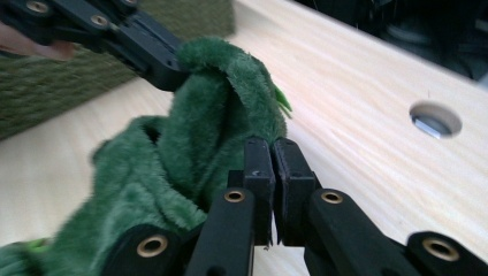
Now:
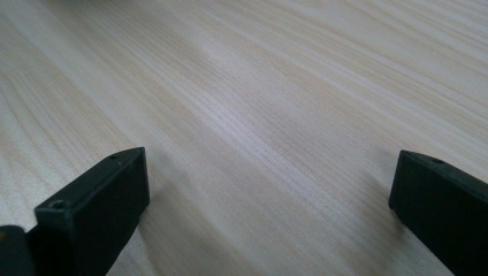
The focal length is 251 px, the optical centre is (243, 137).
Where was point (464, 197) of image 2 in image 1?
on the gripper
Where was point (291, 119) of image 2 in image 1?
out of view
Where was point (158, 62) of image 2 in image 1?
out of view
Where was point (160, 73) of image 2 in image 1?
out of view
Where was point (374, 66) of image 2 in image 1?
out of view
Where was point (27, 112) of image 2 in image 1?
out of view
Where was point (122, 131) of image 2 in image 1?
out of view
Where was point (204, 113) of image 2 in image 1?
out of view
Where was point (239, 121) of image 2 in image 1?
out of view
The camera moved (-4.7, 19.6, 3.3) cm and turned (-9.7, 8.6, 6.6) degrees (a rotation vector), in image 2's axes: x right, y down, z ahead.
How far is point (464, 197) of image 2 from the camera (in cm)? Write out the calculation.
Same point in image 1: it moves with the camera, so can't triangulate
Depth ≈ 5.9 cm
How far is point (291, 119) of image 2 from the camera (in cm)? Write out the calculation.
Same point in image 1: out of view, so can't triangulate
Depth ≈ 11.4 cm
